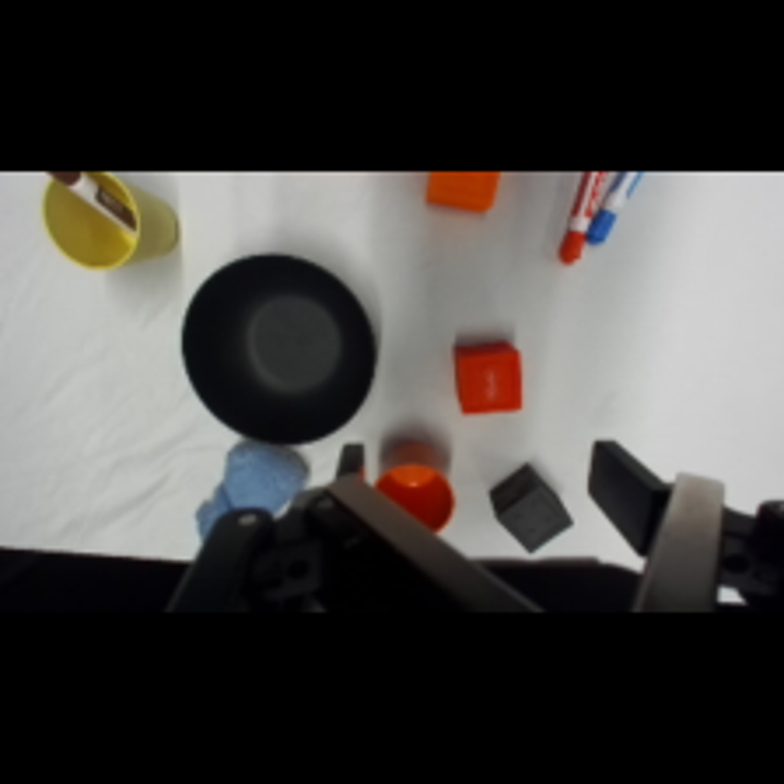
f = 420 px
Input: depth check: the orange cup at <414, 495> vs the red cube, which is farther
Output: orange cup
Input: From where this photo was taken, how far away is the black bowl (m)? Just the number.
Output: 0.444
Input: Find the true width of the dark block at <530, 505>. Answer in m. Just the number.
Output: 0.058
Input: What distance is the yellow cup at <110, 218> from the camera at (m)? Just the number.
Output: 0.366
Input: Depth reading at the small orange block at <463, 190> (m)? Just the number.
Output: 0.370
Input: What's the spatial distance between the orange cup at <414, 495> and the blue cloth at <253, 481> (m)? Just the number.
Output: 0.170
